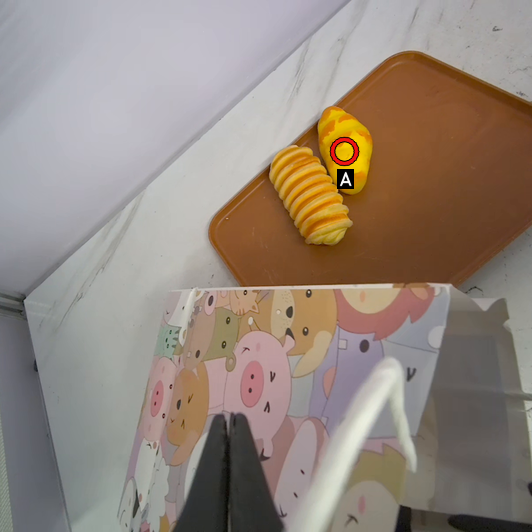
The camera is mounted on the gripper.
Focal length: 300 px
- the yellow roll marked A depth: 0.375 m
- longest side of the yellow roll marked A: 0.117 m
